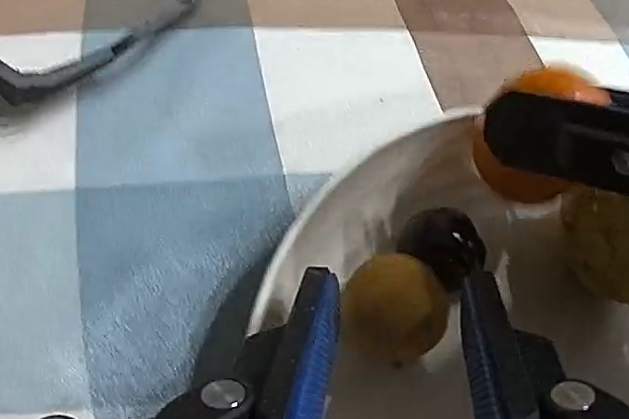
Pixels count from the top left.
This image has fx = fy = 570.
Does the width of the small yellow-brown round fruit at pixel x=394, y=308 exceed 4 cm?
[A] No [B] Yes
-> A
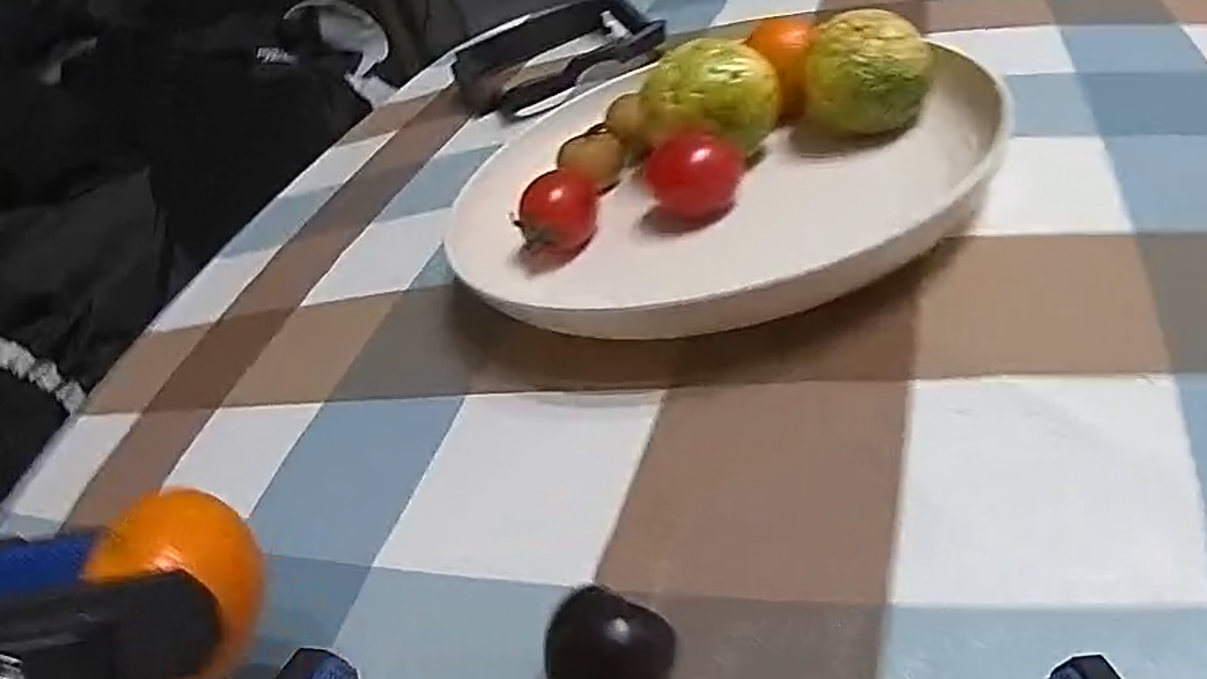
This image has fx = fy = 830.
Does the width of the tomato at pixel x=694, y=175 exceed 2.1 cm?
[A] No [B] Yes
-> B
